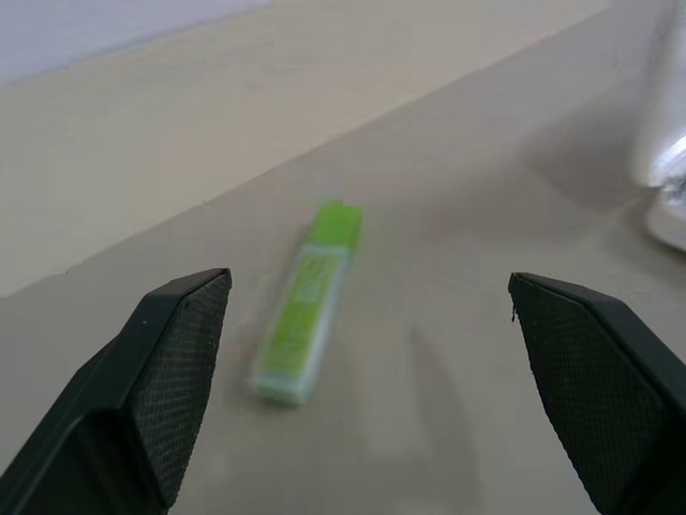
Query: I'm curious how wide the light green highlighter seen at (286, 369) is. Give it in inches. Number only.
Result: 0.8
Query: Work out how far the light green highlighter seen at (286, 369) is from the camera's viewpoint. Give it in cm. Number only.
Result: 15.5
